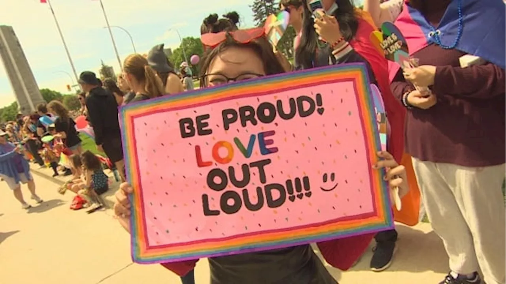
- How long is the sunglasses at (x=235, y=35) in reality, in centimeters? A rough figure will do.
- Tip to tip, the sunglasses at (x=235, y=35) measures about 16 cm.
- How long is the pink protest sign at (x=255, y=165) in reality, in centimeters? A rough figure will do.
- Tip to tip, the pink protest sign at (x=255, y=165) measures about 59 cm.
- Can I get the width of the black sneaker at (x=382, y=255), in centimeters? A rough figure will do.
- The black sneaker at (x=382, y=255) has a width of 9 cm.
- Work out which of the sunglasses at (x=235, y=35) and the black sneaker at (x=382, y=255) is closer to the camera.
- Of the sunglasses at (x=235, y=35) and the black sneaker at (x=382, y=255), nearest the camera position is the sunglasses.
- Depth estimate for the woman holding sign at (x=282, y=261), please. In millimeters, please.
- The z-distance from the camera to the woman holding sign at (x=282, y=261) is 1293 mm.
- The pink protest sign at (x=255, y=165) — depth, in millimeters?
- The z-distance from the camera to the pink protest sign at (x=255, y=165) is 1277 mm.
